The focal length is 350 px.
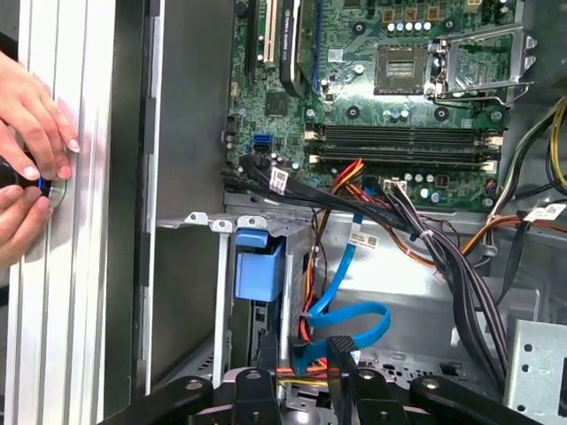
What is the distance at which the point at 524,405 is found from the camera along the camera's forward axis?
0.167 metres

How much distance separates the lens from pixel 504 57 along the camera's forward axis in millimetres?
285

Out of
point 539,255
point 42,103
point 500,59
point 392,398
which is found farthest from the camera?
point 42,103

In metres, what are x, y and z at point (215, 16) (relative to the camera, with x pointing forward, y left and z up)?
(0.297, 0.056, 0.170)

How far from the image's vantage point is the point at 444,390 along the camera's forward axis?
0.105 m

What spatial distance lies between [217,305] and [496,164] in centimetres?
25.3

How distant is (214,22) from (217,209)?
16.3 centimetres

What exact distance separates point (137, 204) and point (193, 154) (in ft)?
0.267

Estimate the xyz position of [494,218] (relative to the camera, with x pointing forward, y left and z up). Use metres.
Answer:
(0.280, -0.171, -0.002)

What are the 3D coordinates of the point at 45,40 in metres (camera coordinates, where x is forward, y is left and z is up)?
(0.415, 0.281, 0.210)

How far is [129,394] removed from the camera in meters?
0.204

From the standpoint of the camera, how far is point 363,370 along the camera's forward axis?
0.120 metres

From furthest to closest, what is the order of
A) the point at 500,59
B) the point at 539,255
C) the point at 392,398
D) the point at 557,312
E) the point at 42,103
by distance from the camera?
the point at 42,103, the point at 500,59, the point at 539,255, the point at 557,312, the point at 392,398

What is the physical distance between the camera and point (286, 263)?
0.674 ft

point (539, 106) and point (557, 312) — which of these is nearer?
point (557, 312)

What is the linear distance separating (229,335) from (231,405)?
0.361 feet

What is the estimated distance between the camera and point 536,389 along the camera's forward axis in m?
0.165

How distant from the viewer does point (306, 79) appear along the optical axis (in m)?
0.296

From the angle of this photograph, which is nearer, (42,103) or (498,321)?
(498,321)

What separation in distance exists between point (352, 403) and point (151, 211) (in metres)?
0.149

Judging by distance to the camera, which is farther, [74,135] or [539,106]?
[74,135]

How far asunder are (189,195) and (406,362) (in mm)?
251

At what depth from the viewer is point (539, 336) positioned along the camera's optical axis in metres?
0.164
